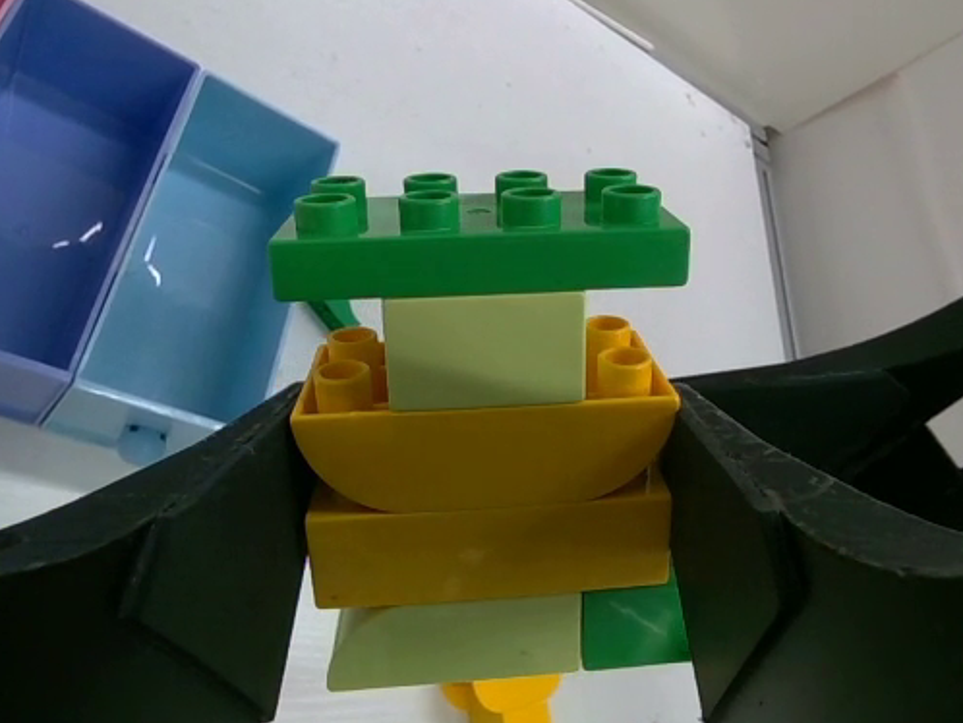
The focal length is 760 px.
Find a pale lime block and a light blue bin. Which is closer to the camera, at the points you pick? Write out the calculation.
Pale lime block: at (497, 350), depth ≈ 11.9 cm
Light blue bin: at (184, 350), depth ≈ 37.7 cm
Compare the depths: 11.9 < 37.7
Answer: pale lime block
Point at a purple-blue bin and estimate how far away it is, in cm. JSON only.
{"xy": [20, 200], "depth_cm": 35.0}
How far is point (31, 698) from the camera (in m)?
0.062
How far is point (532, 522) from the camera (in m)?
0.128
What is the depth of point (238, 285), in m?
0.405
